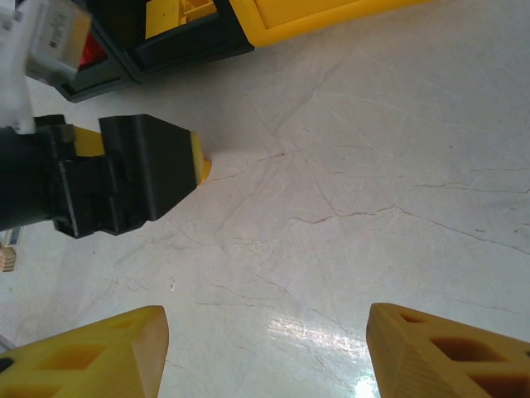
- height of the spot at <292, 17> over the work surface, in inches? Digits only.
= 1.5
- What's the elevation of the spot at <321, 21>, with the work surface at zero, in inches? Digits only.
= 1.3
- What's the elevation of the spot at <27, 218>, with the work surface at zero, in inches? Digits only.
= 4.9
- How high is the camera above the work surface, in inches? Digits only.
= 7.7
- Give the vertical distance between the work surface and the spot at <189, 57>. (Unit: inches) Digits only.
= 1.4
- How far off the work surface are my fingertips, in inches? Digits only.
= 4.7
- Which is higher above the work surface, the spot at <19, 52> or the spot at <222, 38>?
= spot at <19, 52>
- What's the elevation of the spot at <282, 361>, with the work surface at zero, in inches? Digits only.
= 0.0
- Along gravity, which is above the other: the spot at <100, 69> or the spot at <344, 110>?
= spot at <100, 69>
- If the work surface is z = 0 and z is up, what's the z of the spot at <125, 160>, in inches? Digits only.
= 3.8
